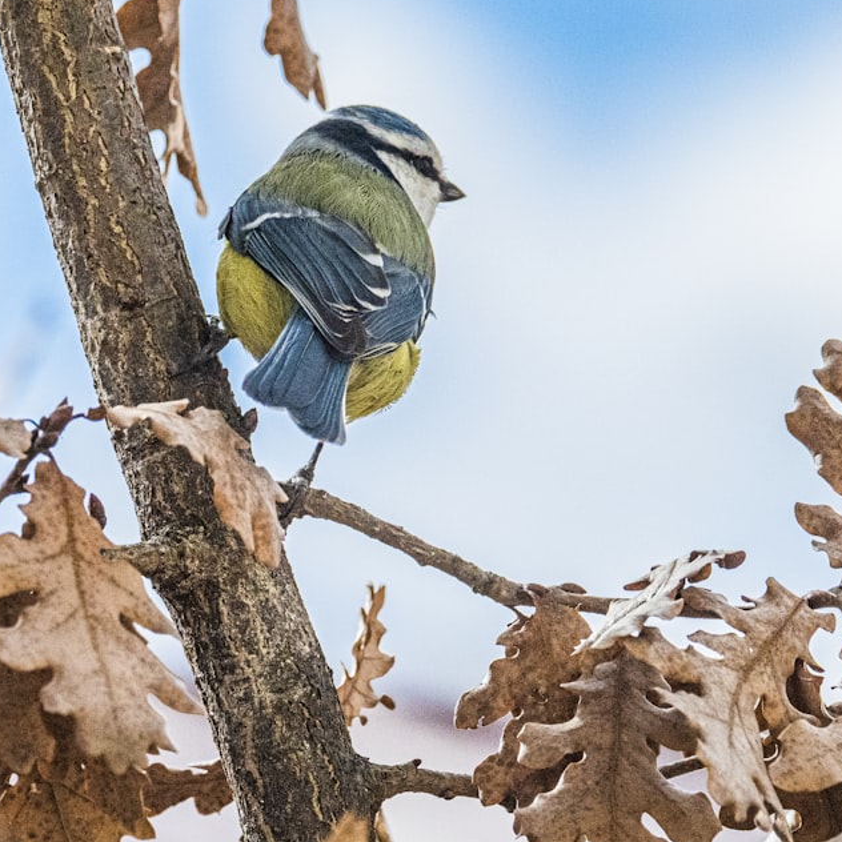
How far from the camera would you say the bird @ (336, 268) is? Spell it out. six hundred forty-four millimetres
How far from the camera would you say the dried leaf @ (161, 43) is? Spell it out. five hundred eighty-nine millimetres
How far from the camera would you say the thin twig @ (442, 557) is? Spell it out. four hundred ninety-eight millimetres
